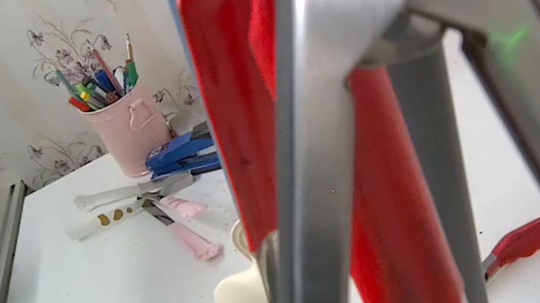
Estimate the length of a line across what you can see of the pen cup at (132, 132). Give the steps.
True span ≈ 8.9 cm
Opposite edges: (106, 150), (161, 114)
Apparent span = √((161 − 106)² + (150 − 114)²) = 66 px
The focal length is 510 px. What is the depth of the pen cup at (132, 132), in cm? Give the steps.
Distance = focal length × true span ÷ apparent span = 510 × 8.9 ÷ 66 = 68.8 cm
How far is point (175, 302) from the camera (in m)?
0.547
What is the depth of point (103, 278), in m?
0.614
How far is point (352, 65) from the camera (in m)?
0.068
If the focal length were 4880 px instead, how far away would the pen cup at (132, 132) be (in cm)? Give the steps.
Distance = focal length × true span ÷ apparent span = 4880 × 8.9 ÷ 66 = 658.1 cm
